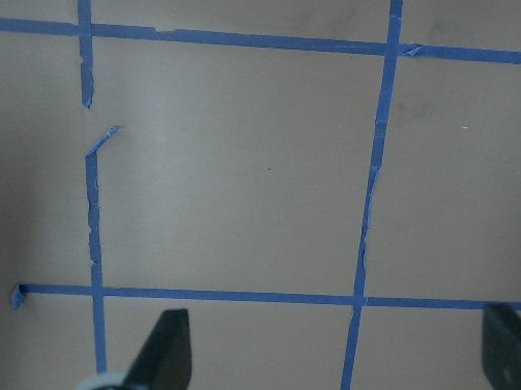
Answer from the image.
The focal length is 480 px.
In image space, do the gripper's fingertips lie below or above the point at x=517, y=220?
The gripper's fingertips appear below the point at x=517, y=220 in the image.

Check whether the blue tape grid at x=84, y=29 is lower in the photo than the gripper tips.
No.

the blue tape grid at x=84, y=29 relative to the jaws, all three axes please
Should be 181 mm to the left, 125 mm up and 229 mm forward.

